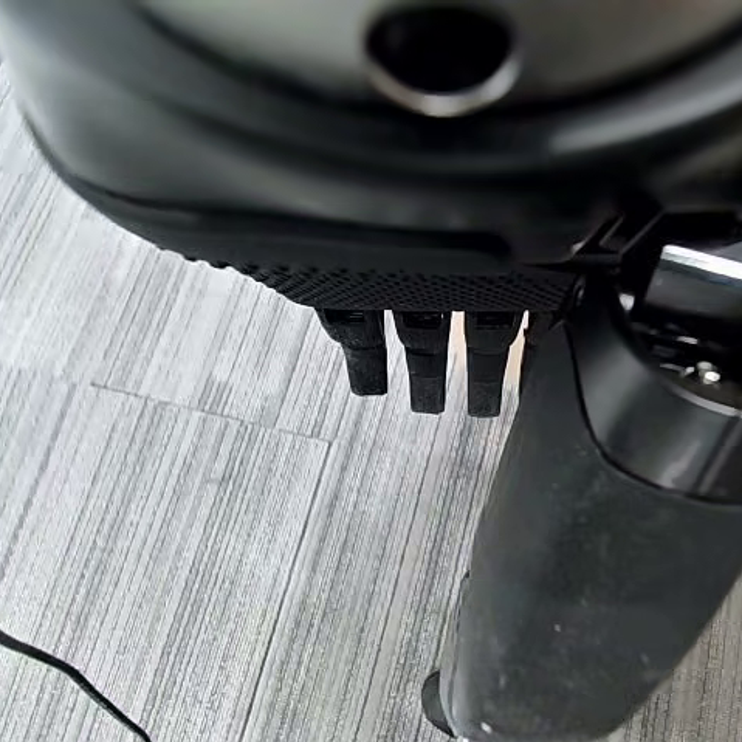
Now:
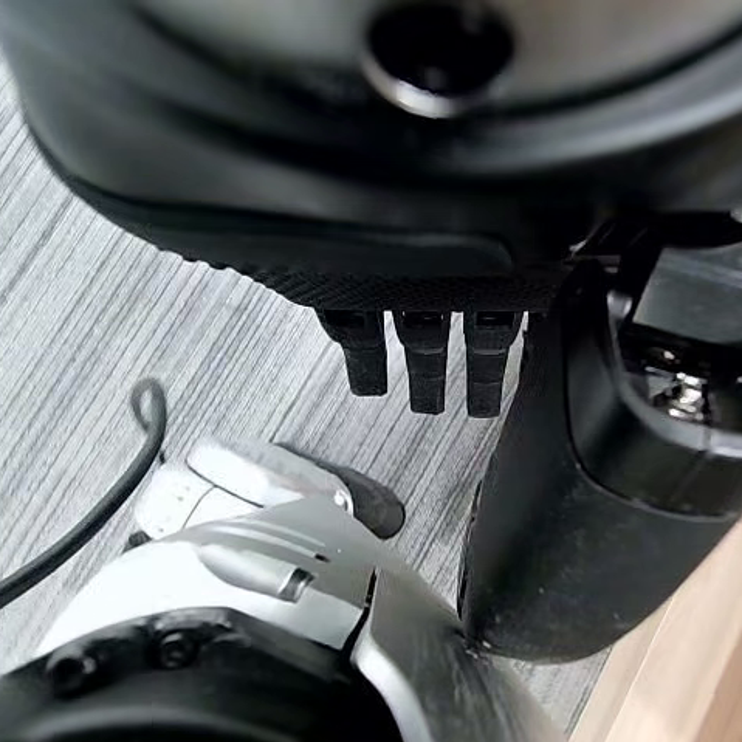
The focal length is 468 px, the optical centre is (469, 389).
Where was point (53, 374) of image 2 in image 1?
[64, 597]
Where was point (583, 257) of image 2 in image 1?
on the gripper
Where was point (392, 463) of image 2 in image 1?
[410, 598]
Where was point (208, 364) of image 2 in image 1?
[202, 544]
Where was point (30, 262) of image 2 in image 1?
[30, 494]
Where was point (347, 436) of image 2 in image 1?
[356, 579]
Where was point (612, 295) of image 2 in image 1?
on the gripper
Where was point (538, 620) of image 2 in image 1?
on the gripper
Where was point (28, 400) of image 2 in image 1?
[47, 630]
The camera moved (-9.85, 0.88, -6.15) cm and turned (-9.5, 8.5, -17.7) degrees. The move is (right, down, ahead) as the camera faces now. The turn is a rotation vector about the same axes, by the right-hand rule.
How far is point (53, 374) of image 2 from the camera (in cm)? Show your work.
Same point in image 1: (64, 597)
Lens distortion: small
With the camera's turn undone = (64, 597) rotated by (9.5, -8.5, 17.7) degrees = (-96, 380)
Shift in x = -96 - 53 = -149 px
Pixels from centre = -96 - 469 = -565 px
Depth = (focal length · move right - pixels from centre · move ahead) / shift = (468 · (-9.85) - (-565) · (-6.15)) / (-149) = (-4609.8 - 3474.75) / (-149) = -8084.55 / (-149) = 54.3 cm
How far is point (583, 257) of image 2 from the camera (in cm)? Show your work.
Same point in image 1: it moves with the camera, so can't triangulate
Estimated depth ≈ 5.7 cm
